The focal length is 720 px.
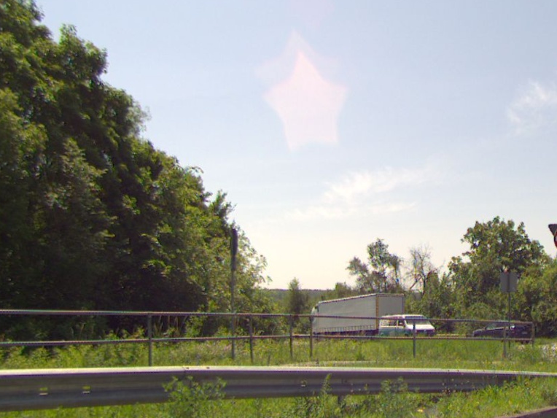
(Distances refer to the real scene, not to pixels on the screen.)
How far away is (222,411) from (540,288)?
147 feet

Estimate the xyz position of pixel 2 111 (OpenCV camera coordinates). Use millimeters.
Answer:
(-8050, -2680, 23541)

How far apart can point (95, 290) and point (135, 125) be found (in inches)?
468

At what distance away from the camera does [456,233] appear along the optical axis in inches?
2389

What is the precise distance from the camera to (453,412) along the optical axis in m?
7.52

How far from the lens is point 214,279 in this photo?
30168 millimetres

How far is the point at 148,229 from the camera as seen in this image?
2638 centimetres

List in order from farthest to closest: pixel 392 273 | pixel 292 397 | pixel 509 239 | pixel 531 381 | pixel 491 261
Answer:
pixel 392 273, pixel 509 239, pixel 491 261, pixel 531 381, pixel 292 397

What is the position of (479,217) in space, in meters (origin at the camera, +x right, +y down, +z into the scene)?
(17.62, 0.67, 61.41)

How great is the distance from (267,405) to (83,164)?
1782 cm

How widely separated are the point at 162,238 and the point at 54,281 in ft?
24.9

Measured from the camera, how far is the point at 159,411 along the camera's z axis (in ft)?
23.1

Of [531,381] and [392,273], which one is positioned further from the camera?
[392,273]

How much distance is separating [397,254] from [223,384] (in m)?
69.3

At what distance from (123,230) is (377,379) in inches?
773

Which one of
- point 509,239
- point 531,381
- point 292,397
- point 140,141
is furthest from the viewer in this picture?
point 509,239

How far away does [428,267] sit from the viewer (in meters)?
69.9

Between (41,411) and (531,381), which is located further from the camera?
(531,381)

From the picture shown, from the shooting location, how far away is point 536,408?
324 inches

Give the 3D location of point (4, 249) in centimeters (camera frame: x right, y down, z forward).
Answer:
(-887, 136, 2551)

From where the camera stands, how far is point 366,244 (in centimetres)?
7613

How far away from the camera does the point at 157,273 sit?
84.6 feet

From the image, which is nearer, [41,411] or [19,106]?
[41,411]
